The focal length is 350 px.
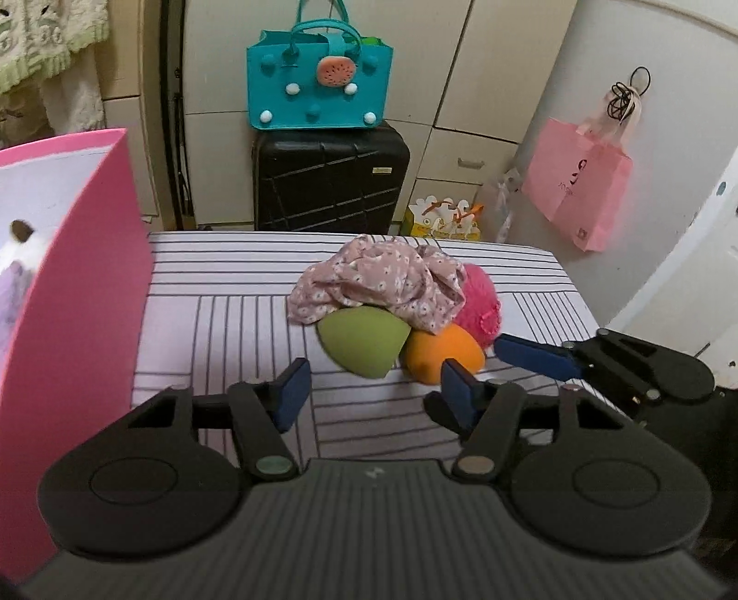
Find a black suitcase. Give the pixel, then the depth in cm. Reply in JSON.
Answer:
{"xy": [329, 179], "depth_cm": 71.9}

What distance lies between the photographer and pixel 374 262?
0.548ft

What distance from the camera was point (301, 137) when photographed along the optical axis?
66.2cm

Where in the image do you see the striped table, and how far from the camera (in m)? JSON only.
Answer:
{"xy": [222, 323], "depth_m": 0.202}

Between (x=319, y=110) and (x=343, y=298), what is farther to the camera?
(x=319, y=110)

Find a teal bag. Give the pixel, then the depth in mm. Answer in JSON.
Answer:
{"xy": [318, 83], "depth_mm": 599}

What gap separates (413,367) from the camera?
7.70 inches

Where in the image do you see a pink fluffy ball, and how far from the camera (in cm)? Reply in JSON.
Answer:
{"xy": [479, 300], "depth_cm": 21.6}

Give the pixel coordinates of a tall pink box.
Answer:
(68, 276)

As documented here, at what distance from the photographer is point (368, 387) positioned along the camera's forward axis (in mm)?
198

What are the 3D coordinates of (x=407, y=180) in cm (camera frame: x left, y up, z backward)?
(-11.4, 33.0, -105.2)

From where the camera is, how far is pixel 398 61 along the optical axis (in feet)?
2.440

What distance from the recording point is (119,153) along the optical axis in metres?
0.136

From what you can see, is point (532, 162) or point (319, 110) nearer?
point (319, 110)

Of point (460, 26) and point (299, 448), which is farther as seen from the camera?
point (460, 26)

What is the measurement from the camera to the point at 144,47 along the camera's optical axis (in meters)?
0.607

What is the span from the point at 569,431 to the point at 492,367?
166 mm

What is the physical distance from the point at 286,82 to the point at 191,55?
291 millimetres

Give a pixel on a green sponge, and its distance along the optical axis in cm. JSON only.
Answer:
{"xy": [363, 342], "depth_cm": 18.6}

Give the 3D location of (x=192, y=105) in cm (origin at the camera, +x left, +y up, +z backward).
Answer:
(44.9, 44.8, -68.8)

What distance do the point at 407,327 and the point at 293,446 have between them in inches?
3.55

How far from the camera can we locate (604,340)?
0.161m

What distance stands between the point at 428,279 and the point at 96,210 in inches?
6.70
